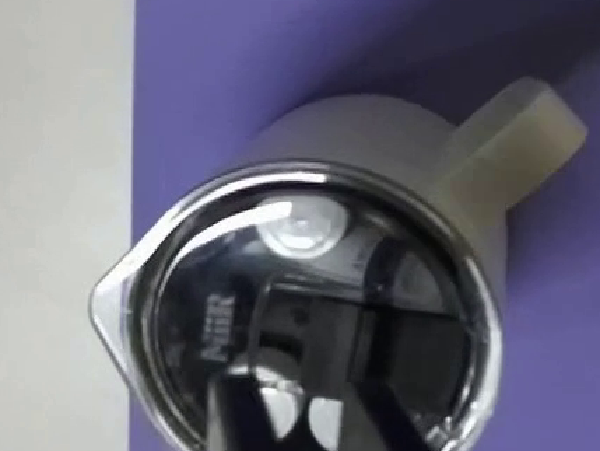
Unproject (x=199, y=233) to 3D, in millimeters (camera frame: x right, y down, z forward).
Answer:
(-23, 2, 230)

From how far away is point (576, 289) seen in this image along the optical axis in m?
0.318

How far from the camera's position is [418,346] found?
0.239 meters

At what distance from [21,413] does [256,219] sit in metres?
0.178

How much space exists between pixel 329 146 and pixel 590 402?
13.7 cm

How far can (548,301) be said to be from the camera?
32.0 cm

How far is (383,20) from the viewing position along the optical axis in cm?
30.8

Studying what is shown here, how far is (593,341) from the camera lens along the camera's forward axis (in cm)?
32.1

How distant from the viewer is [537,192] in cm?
31.3

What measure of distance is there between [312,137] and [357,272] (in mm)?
37

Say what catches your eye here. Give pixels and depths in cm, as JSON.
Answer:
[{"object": "white mug", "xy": [367, 133], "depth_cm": 26.1}]

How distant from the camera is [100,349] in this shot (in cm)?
35.3

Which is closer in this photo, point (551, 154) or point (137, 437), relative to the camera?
point (551, 154)

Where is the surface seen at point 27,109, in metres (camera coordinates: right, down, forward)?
(-0.090, -0.039, 0.335)

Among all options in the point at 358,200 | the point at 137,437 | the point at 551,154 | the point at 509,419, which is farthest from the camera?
the point at 137,437

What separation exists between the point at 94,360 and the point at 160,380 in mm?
118

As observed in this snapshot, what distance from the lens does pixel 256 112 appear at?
1.054 ft
